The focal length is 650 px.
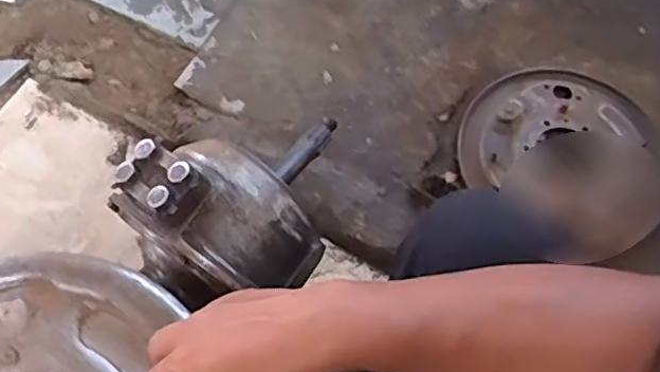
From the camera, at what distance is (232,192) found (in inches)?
20.90

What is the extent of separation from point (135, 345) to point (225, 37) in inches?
26.23

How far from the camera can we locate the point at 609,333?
0.362 metres

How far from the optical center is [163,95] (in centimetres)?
100.0

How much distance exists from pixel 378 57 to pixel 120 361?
0.696 meters

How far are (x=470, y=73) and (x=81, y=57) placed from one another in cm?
61.6

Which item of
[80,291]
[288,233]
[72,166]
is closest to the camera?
[80,291]

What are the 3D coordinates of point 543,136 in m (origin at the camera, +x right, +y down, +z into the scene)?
(0.308, -0.071, 0.956)

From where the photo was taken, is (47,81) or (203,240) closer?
(203,240)

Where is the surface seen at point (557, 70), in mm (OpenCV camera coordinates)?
(353, -179, 1030)

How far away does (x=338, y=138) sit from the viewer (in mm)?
952

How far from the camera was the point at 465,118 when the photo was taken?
981 mm

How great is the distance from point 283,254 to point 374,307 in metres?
0.189

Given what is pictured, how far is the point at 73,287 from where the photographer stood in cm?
49.1

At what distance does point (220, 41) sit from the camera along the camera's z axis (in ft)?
3.420

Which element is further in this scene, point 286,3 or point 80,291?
point 286,3

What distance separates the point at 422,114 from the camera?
98.7cm

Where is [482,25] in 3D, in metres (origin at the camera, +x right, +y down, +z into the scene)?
(0.245, -0.256, 1.064)

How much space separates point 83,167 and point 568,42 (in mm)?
769

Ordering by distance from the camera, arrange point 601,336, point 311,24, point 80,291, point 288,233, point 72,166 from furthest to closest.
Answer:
point 311,24, point 72,166, point 288,233, point 80,291, point 601,336

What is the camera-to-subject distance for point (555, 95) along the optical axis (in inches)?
39.58

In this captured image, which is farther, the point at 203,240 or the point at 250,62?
the point at 250,62
